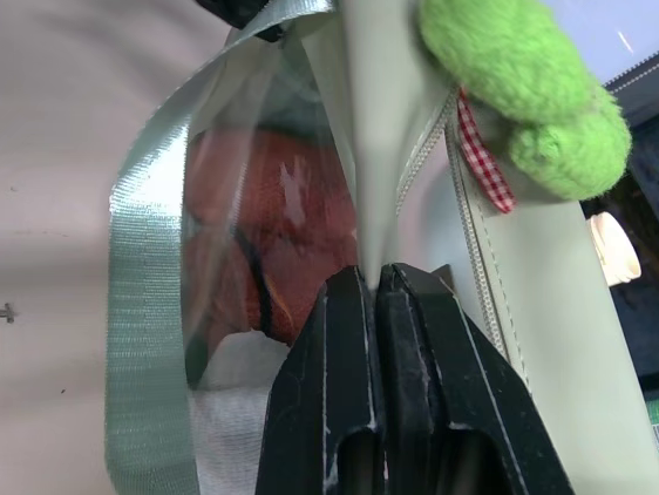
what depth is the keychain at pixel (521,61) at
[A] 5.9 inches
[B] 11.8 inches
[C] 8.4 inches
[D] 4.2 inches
D
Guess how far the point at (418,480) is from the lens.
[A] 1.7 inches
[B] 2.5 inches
B
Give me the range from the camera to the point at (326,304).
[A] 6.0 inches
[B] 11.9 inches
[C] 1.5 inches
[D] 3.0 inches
D
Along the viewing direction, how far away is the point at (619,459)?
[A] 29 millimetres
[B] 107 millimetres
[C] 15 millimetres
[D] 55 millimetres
B
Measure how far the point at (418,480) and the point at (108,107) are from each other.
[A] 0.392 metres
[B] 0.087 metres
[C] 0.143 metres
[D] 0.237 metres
D
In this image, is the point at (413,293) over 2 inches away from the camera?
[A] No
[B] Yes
B
